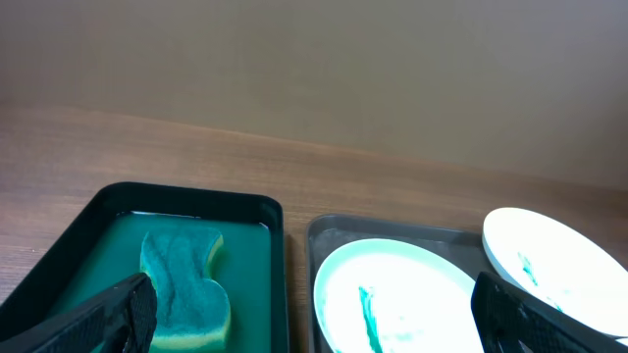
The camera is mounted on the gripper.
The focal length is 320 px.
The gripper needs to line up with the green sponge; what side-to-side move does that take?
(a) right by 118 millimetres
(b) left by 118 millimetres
b
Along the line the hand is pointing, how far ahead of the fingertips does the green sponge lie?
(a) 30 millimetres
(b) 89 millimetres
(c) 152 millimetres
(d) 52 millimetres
c
